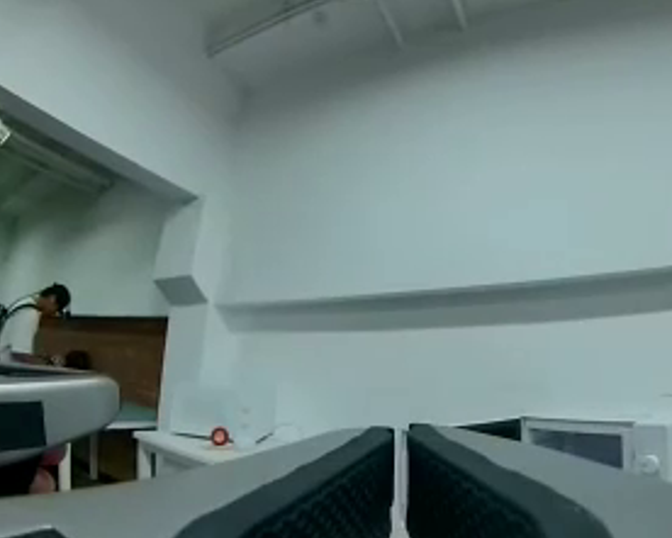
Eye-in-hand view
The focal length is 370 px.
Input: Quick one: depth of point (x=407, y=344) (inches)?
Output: approximately 67.4 in
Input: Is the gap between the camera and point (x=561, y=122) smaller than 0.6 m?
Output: no
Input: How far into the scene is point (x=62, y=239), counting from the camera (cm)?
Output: approximately 408.9 cm
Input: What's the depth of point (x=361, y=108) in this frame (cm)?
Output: approximately 204.7 cm
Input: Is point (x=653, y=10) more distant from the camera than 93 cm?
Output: yes
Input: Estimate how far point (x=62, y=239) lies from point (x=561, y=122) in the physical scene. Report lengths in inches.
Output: approximately 201.5 in
